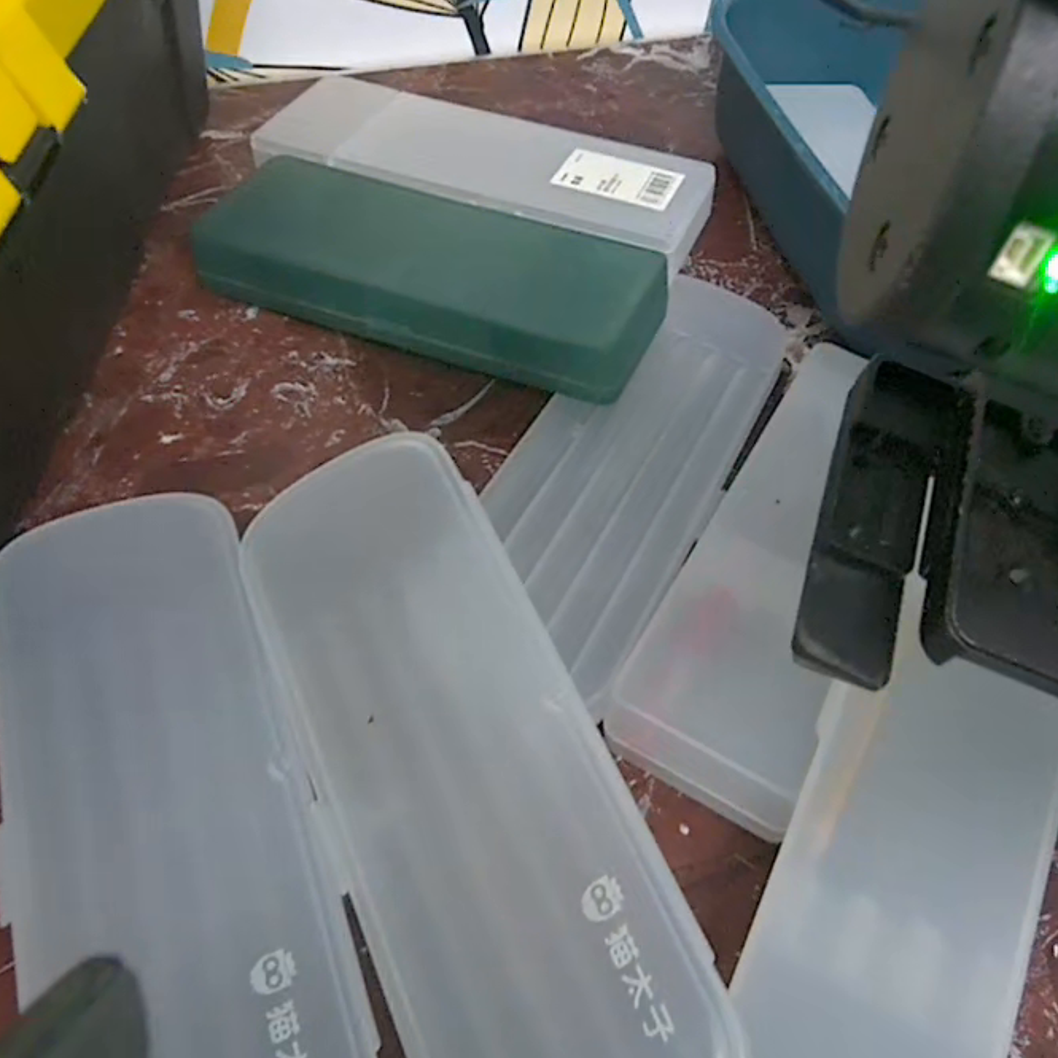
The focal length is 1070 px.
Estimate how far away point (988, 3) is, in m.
0.12
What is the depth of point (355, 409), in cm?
43.1
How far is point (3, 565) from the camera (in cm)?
34.0
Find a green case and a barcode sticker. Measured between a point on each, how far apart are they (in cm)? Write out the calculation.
Green case: pixel (455, 282), depth ≈ 43.2 cm
Barcode sticker: pixel (603, 175), depth ≈ 49.7 cm
Gap across the image ≈ 7.6 cm
Depth gap = 49.7 − 43.2 = 6.5 cm
Straight-line distance = √(gap across the image² + depth gap²) = √(7.6² + 6.5²) = 10.0 cm
